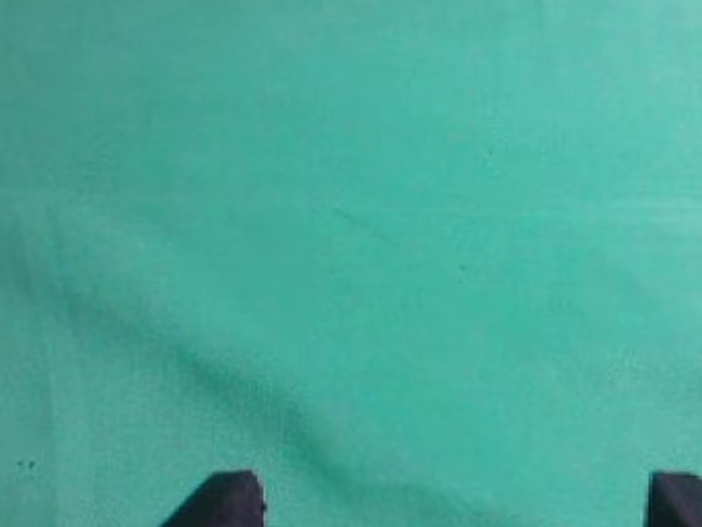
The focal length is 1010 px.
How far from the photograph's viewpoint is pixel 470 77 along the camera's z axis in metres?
0.412

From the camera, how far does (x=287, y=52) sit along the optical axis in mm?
427

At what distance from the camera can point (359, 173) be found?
35.9 centimetres

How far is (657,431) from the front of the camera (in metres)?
0.265

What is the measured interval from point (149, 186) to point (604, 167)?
16.0cm

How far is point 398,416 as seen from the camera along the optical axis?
26.9 centimetres

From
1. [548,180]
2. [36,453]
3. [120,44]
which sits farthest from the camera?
[120,44]

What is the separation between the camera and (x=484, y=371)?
28.3 cm

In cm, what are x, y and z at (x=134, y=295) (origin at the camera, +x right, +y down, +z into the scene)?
(-6.3, 1.0, 30.7)

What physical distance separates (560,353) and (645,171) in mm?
104

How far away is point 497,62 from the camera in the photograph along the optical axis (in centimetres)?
42.2

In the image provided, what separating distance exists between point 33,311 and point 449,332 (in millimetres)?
119

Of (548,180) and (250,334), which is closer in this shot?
(250,334)

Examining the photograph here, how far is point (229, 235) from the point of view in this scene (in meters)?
0.330

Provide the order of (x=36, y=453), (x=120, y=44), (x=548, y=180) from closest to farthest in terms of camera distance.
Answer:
(x=36, y=453), (x=548, y=180), (x=120, y=44)

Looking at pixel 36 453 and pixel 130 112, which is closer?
pixel 36 453

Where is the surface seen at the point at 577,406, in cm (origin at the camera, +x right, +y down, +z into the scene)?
(6.2, 3.9, 27.2)

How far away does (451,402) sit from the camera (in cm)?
27.3

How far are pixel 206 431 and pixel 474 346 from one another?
7.9 cm

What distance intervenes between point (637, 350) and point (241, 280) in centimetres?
12.0

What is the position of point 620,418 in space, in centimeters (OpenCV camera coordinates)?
(7.3, 4.2, 26.8)

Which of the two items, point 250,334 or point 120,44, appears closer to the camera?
point 250,334

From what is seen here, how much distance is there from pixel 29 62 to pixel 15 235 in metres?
0.112
